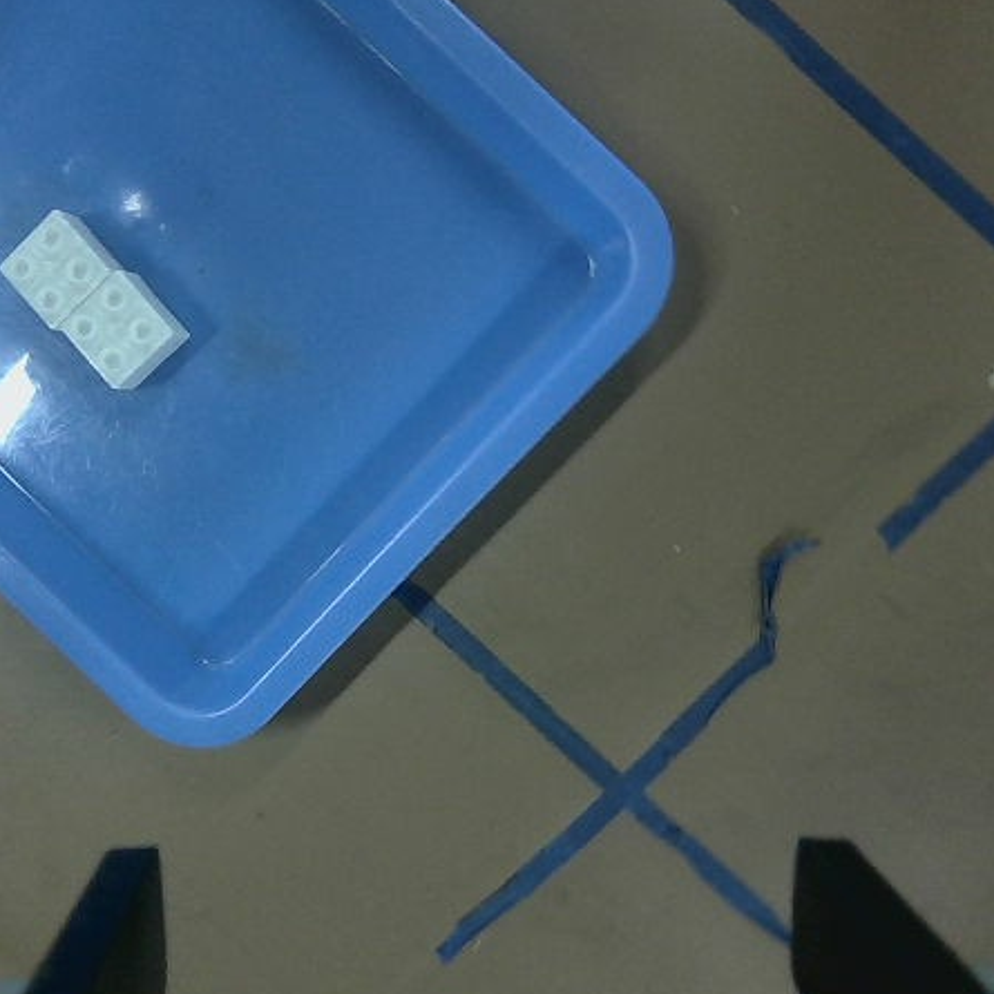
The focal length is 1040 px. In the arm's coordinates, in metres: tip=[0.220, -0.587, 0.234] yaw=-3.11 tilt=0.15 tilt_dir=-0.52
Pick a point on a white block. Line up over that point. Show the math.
White block: pixel (119, 329)
Spot straight below the gripper: (507, 618)
Error right in the image ≈ -0.140 m
Error up in the image ≈ 0.113 m
Image right, in the arm's axes = (cos(yaw), sin(yaw)) = (cos(-3.11), sin(-3.11)) = (-1.000, -0.032)
Image up, in the arm's axes = (-sin(yaw), cos(yaw)) = (0.032, -1.000)
Move = error right × image right + error up × image up = -0.140 × (-1.000, -0.032) + 0.113 × (0.032, -1.000) = (0.144, -0.109) m
Target = tip + move = (0.220, -0.587) + (0.144, -0.109) = (0.364, -0.696) m
Distance to move = √(0.144² + (-0.109)²) = 0.181 m
Lined up already (within 0.02 m)? 0.181 ≥ 0.02, so no
